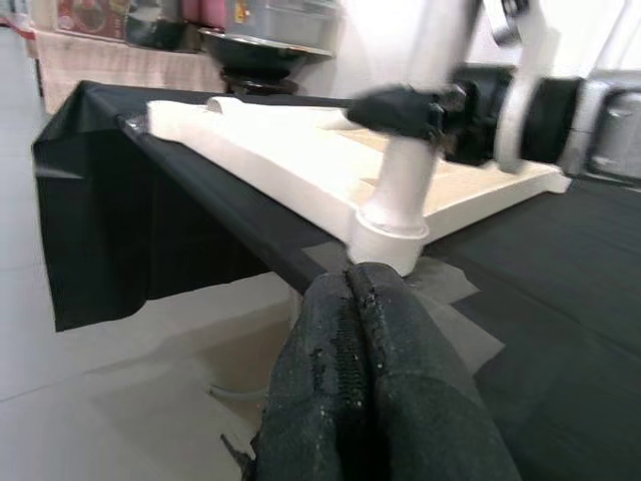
Input: What's the distance from my viewpoint to pixel (51, 233) (centimetres)?
Output: Pixel (51, 233) sits about 72.1 cm away.
Input: What's the distance from my viewpoint to pixel (613, 146) (centimetres)?
Output: Pixel (613, 146) sits about 20.9 cm away.
Input: What's the distance from my viewpoint to pixel (204, 390) (centimetres)?
Output: Pixel (204, 390) sits about 92.8 cm away.
Input: What's the distance from my viewpoint to pixel (52, 82) (centimetres)?
Output: Pixel (52, 82) sits about 111.3 cm away.
